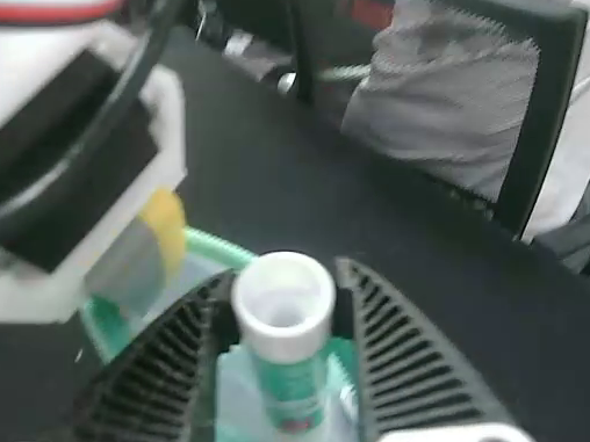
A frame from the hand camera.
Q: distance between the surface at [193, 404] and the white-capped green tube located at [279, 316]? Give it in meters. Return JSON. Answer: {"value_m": 0.039}
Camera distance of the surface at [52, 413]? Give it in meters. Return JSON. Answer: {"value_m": 0.271}
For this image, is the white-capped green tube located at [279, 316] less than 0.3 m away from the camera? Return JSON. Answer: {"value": true}
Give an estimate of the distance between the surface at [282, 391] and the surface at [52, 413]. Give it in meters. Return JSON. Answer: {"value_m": 0.190}
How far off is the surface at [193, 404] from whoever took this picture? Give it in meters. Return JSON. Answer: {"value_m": 0.090}
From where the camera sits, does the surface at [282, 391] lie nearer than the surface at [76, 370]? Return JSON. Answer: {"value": true}
